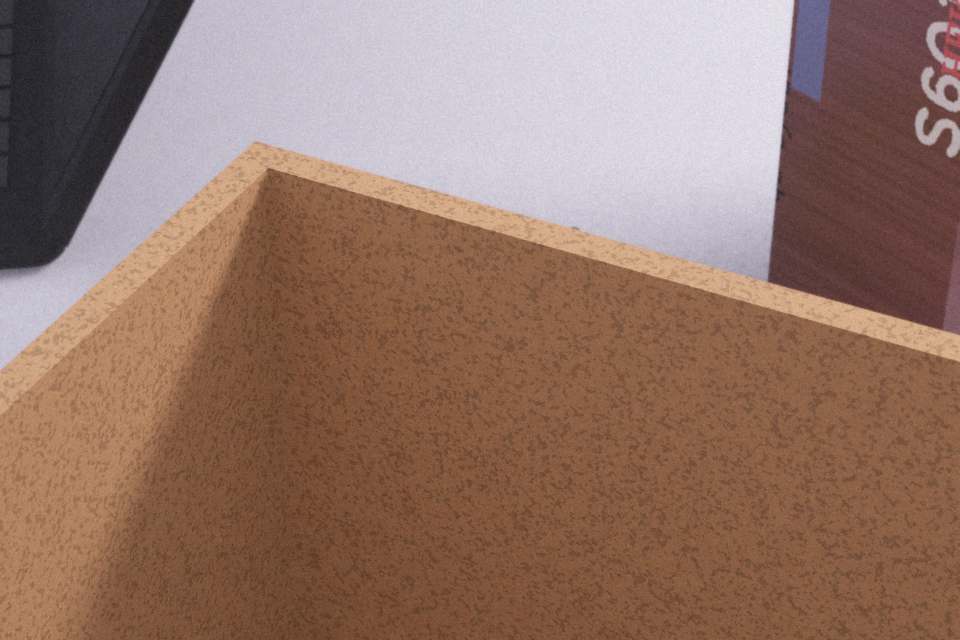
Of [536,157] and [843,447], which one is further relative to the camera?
[536,157]

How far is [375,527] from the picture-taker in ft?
1.30

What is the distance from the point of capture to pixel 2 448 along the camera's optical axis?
31.6 cm

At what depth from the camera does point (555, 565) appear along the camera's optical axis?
15.05 inches

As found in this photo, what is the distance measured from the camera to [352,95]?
0.72 metres

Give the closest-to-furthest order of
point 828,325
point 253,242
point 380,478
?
1. point 828,325
2. point 253,242
3. point 380,478

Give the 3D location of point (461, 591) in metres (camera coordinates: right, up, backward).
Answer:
(-0.003, -0.046, -0.396)

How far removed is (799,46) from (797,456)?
0.684 feet

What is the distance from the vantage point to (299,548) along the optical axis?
0.41 meters

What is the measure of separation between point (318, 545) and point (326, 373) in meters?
0.04

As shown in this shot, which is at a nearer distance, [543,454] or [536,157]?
[543,454]

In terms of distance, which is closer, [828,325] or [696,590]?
[828,325]

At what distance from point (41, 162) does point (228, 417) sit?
306 mm

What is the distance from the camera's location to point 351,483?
39.4cm

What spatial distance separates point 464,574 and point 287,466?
1.41 inches

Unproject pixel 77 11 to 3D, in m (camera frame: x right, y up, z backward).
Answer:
(-0.119, 0.091, -0.687)

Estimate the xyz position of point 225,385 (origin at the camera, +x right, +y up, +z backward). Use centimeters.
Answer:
(-4.0, -1.0, -37.1)

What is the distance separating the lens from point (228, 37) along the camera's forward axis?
29.41 inches

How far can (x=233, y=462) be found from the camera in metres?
0.38

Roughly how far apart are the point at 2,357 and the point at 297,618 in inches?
8.41

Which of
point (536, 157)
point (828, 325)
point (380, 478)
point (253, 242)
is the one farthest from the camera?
point (536, 157)

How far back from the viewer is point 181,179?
2.225 ft

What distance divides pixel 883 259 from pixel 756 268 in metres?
0.10
